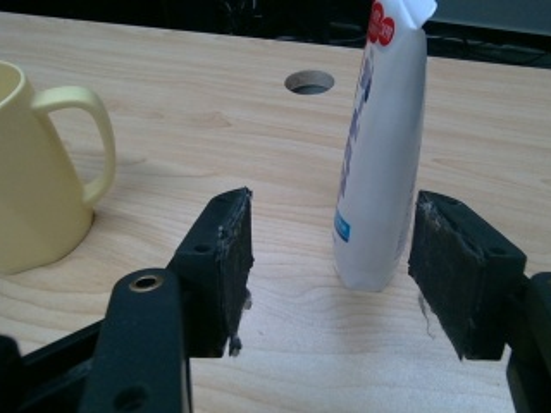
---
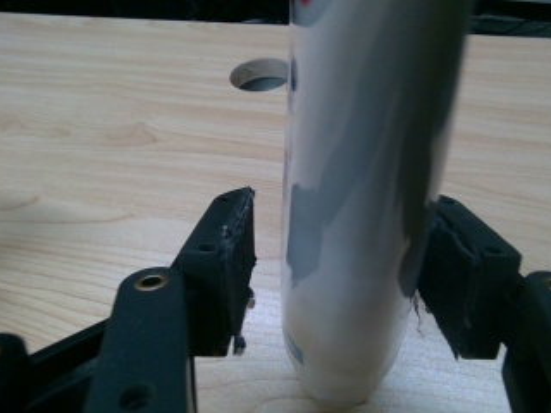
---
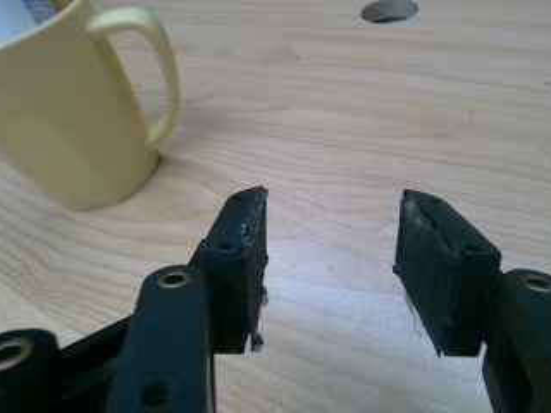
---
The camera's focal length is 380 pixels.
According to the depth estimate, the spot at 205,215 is 21.3cm from the camera.
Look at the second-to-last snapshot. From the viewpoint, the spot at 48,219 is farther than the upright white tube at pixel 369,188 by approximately 15.5cm.
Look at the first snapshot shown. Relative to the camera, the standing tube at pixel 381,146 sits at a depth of 11.7cm.
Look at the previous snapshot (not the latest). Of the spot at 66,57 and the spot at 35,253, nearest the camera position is the spot at 35,253.
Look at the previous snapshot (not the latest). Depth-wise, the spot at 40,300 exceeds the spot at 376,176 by 12.3cm.
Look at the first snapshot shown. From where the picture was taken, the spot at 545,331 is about 5.7cm away.
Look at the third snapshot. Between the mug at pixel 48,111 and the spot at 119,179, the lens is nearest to the mug at pixel 48,111.
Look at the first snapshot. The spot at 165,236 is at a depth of 25.1cm.
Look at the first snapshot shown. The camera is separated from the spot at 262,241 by 24.0cm.
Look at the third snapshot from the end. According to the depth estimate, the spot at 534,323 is 6.1cm from the camera.
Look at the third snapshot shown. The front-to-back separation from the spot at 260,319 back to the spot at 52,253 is 5.6cm.
